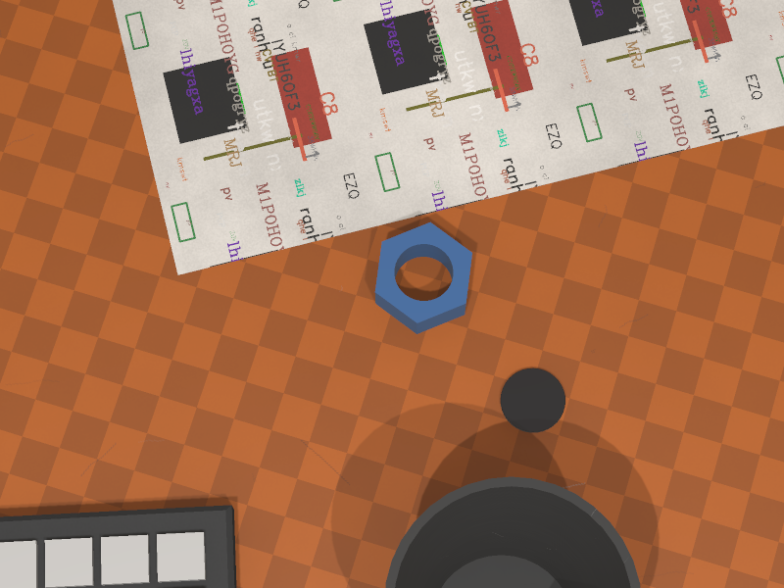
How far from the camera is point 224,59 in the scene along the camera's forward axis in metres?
0.782

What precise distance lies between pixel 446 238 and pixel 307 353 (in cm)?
6.4

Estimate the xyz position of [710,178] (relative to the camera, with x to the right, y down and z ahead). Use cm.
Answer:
(11.6, -4.2, 77.0)

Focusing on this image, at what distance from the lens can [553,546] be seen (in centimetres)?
70.6

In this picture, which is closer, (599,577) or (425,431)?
(599,577)

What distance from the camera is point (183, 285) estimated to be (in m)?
0.761

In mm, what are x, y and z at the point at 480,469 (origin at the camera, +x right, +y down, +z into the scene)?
(31, 62, 744)

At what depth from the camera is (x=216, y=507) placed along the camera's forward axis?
28.68 inches

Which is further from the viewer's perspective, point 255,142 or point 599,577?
point 255,142

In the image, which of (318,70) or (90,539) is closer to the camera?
(90,539)

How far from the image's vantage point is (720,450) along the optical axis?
0.745m

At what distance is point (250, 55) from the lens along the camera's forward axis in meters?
0.782

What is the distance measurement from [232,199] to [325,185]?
0.034 metres

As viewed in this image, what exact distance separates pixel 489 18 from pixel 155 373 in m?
0.180

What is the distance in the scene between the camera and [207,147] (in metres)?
0.774

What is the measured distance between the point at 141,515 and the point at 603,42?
241 millimetres

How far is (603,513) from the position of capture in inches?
29.14
